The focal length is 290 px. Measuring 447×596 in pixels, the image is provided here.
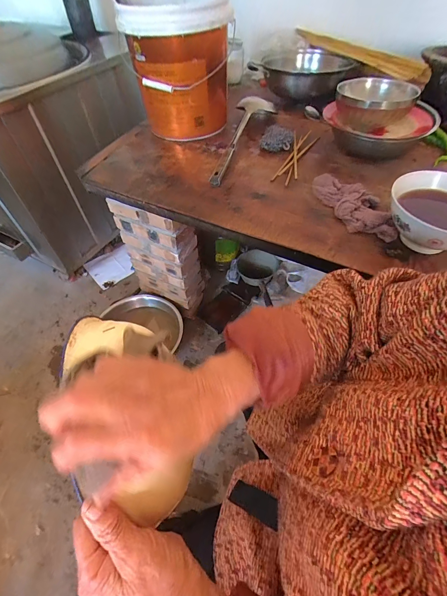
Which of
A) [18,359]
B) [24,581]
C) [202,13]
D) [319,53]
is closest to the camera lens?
[202,13]

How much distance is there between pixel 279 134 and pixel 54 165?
2.516 ft

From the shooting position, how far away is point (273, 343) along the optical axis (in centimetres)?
28.3

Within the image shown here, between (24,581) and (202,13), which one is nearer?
(202,13)

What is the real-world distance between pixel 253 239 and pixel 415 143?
0.443m

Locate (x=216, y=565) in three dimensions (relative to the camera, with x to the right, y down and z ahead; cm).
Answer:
(-0.9, 35.0, 38.4)

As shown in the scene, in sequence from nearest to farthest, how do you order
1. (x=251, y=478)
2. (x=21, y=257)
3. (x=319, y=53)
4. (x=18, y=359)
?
(x=251, y=478), (x=319, y=53), (x=18, y=359), (x=21, y=257)

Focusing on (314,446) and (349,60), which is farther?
(349,60)

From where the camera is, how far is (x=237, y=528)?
15.40 inches

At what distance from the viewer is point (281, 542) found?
0.255 meters

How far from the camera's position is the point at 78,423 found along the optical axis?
20.0 centimetres

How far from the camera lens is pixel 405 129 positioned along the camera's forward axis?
69.7 centimetres

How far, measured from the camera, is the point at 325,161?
0.704 metres

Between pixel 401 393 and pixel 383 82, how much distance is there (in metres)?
0.777

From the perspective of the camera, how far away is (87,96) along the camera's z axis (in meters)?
0.966

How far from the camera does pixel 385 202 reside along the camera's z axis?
0.590 metres

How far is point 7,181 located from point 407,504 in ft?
3.902

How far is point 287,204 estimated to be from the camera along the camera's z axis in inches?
24.71

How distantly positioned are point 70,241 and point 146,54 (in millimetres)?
740

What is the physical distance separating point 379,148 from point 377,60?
345 mm

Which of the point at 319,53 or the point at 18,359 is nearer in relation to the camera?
the point at 319,53

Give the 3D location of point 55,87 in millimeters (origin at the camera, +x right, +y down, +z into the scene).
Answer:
(-532, -664, 927)

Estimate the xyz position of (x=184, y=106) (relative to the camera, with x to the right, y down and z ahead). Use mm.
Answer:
(-95, -471, 723)
